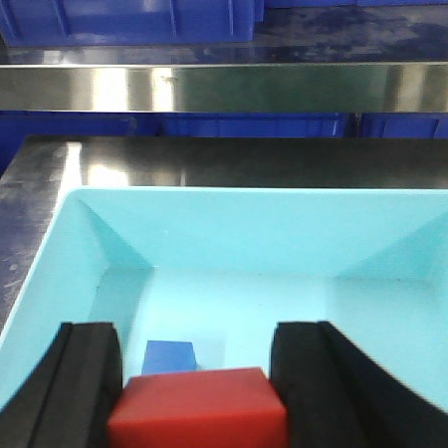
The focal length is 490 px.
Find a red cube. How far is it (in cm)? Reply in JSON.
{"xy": [214, 423], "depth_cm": 8.7}
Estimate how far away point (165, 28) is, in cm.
56.7
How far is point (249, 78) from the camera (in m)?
0.52
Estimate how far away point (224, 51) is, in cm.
54.1
